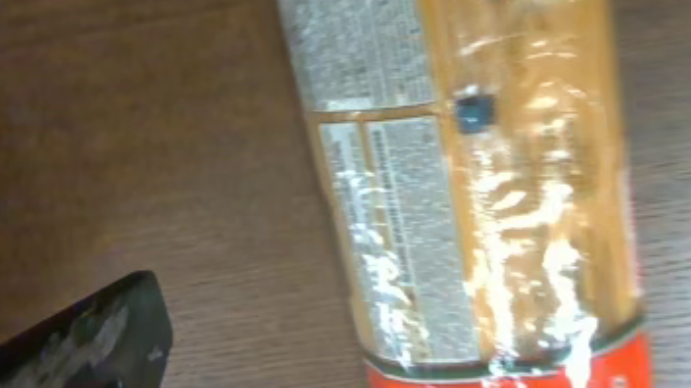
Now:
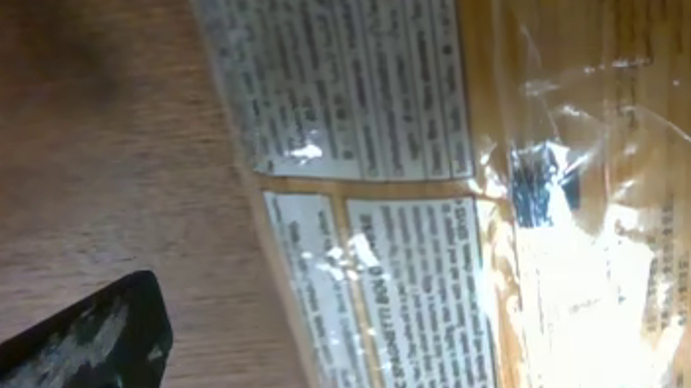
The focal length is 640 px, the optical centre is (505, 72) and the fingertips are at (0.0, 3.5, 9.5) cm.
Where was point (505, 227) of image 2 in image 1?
[455, 134]
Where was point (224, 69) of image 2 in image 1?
[298, 52]
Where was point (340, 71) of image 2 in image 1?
[361, 46]
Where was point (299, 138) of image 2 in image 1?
[339, 87]
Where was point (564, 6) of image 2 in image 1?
[474, 5]
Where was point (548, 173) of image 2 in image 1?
[476, 100]
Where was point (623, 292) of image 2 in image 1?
[528, 178]
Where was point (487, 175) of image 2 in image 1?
[442, 102]
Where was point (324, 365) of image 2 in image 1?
[355, 241]
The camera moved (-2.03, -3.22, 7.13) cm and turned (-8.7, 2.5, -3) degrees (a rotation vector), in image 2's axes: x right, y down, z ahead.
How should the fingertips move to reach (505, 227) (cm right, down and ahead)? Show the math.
Same point in image 1: (455, 134)
Lens distortion: small
Corrected for the turn = (455, 134) rotated by (8.7, -2.5, 3) degrees = (426, 33)
Parallax in y = 33 − 227 = -194 px
Pixels from centre = 33 − 72 = -39 px
Depth = (focal length × move down − pixels from centre × move ahead) ÷ parallax = (640 × (-3.22) − (-39) × 7.13) ÷ (-194) = (-2060.8 − (-278.07)) ÷ (-194) = -1782.73 ÷ (-194) = 9.2 cm
Right of the camera = (x − centre x) × depth ÷ focal length = (505 − 505) × 9.2 ÷ 640 = 0.0 cm
Down from the camera = (y − centre y) × depth ÷ focal length = (227 − 72) × 9.2 ÷ 640 = 2.2 cm
From the fingertips = (right, down, depth) − fingertips = (0.0, 2.2, 9.2) − (0.0, 3.5, 9.5) = (0.0, -1.3, -0.3) cm
Would the fingertips close on that exact spot? maybe
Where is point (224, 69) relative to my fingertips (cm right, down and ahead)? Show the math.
Same point in image 1: (298, 52)
Lens distortion: small
Corrected for the turn = (298, 52) rotated by (8.7, -2.5, 3) degrees = (267, -60)
Parallax in y = -60 − 69 = -129 px
Pixels from centre = -60 − 72 = -132 px
Depth = (focal length × move down − pixels from centre × move ahead) ÷ parallax = (640 × (-3.22) − (-132) × 7.13) ÷ (-129) = (-2060.8 − (-941.16)) ÷ (-129) = -1119.64 ÷ (-129) = 8.7 cm
Right of the camera = (x − centre x) × depth ÷ focal length = (224 − 505) × 8.7 ÷ 640 = -3.8 cm
Down from the camera = (y − centre y) × depth ÷ focal length = (69 − 72) × 8.7 ÷ 640 = 0.0 cm
From the fingertips = (right, down, depth) − fingertips = (-3.8, 0.0, 8.7) − (0.0, 3.5, 9.5) = (-3.8, -3.5, -0.8) cm
Would the fingertips close on that exact spot? no
